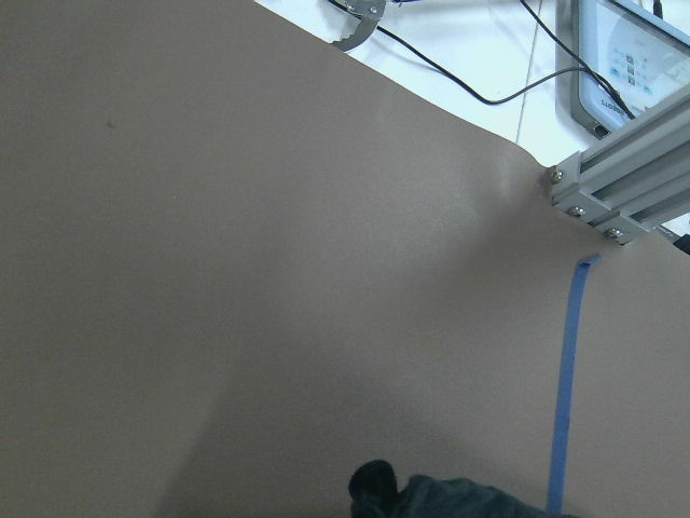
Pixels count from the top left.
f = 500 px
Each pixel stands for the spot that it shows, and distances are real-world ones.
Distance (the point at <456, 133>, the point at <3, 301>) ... 26.0 centimetres
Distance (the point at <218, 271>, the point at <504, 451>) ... 17.2 centimetres
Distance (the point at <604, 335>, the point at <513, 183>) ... 11.1 centimetres
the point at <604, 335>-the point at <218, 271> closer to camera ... the point at <218, 271>
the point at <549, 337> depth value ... 29.7 centimetres
